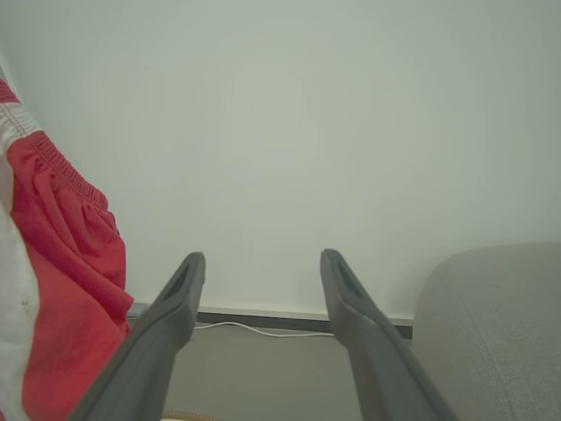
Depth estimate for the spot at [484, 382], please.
28.6 centimetres
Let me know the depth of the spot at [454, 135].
55.9 centimetres
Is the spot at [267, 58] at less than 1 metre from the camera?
yes
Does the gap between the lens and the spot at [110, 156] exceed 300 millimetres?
yes
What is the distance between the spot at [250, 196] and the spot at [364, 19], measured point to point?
40.7 centimetres
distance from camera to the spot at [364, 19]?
51.8 centimetres
